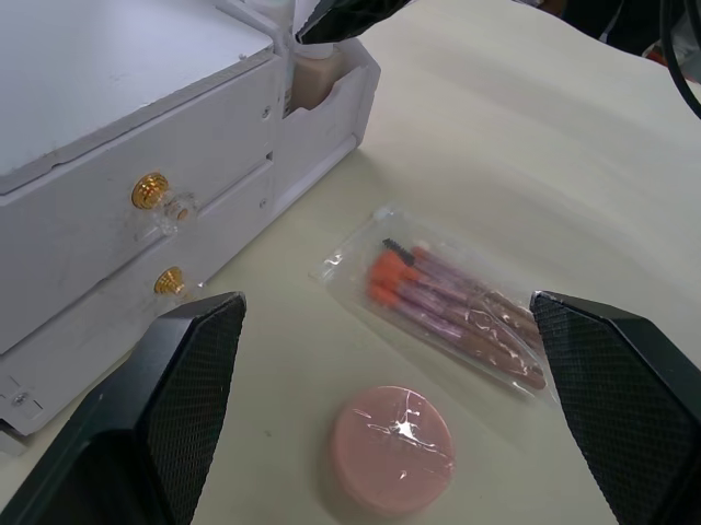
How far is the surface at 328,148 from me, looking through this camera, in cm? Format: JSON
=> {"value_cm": 28.6}
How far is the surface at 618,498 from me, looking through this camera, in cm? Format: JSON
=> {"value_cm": 6.9}
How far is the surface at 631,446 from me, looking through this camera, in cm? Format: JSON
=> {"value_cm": 6.7}
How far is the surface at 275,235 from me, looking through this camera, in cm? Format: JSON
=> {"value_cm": 26.9}
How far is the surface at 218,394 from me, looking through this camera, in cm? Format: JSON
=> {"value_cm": 8.3}
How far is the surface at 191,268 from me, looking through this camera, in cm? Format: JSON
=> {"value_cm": 19.5}
